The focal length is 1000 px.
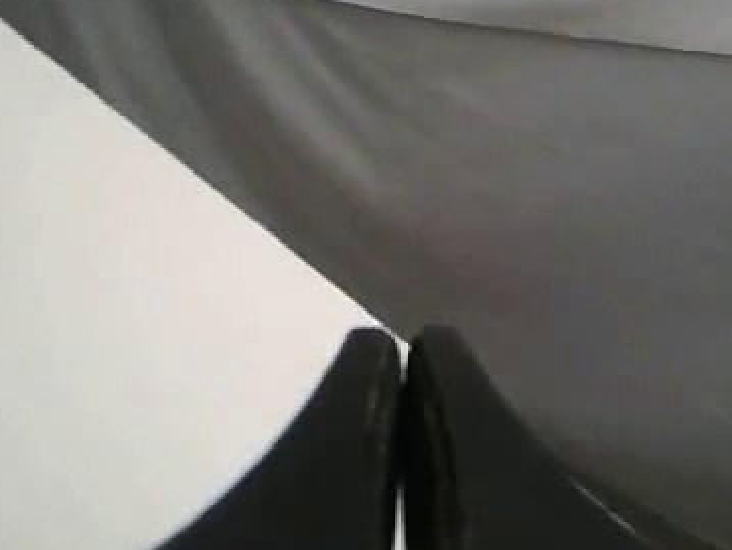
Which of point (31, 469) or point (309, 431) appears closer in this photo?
point (309, 431)

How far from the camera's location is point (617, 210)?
1.174m

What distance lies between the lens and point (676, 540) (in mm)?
1397

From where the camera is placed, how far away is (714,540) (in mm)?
1373

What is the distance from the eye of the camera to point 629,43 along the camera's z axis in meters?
1.061

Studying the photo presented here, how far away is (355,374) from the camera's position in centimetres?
10.5

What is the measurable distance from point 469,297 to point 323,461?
1280 millimetres

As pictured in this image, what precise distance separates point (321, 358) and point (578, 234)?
24.35 inches

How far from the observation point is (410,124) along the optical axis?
128.4cm

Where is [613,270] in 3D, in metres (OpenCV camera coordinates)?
(0.301, -0.005, 1.217)

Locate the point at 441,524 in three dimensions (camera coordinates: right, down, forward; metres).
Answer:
(0.006, 0.019, 0.079)

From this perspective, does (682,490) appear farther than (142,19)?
No

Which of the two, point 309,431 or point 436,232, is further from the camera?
point 436,232

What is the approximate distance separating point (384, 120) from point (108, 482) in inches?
31.42

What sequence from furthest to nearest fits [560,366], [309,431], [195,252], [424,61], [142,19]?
[142,19] → [560,366] → [424,61] → [195,252] → [309,431]

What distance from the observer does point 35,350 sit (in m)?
0.633

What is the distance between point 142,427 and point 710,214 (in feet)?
2.407

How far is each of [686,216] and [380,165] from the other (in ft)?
1.352

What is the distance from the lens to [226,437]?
626 mm

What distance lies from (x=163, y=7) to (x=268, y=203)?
1.037 feet

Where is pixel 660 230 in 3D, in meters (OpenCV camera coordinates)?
(0.342, -0.052, 1.156)

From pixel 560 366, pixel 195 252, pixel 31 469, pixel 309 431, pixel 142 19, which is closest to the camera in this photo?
pixel 309 431

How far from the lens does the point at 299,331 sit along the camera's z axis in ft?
2.289
